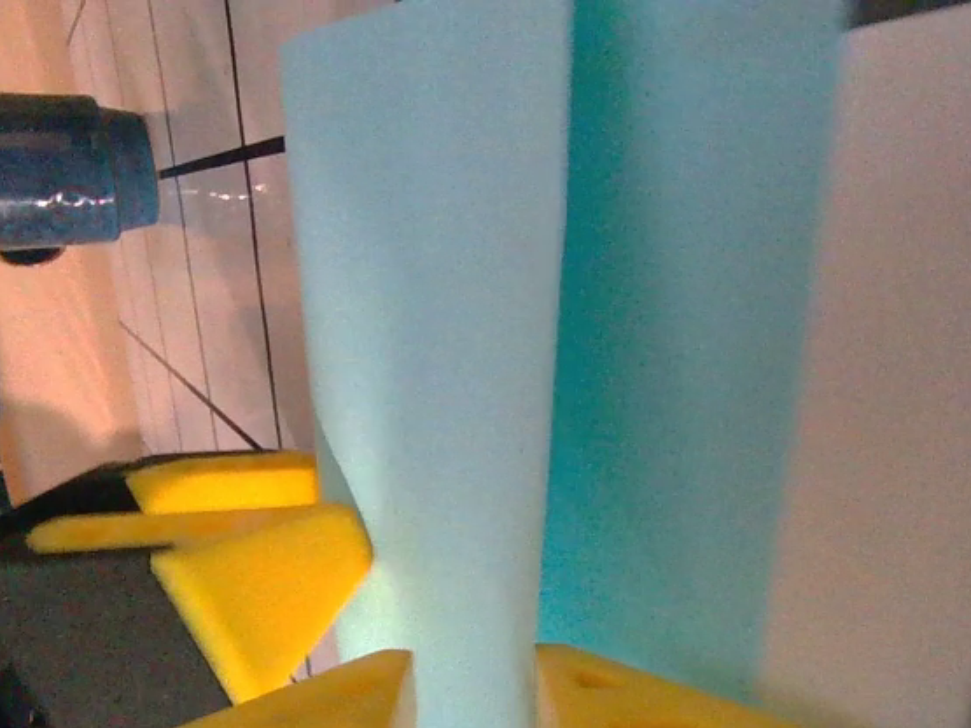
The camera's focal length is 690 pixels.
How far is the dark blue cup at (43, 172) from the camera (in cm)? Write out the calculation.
True size ≈ 6.2 cm
Edge pixels: (39, 95), (48, 246)
Size in the image = √((48 - 39)² + (246 - 95)²) = 151 px
Depth = focal length × true size / size in the image = 690 × 6.2 / 151 = 28.3 cm
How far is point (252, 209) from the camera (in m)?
0.21
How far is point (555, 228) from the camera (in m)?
0.09
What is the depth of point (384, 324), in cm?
12.0
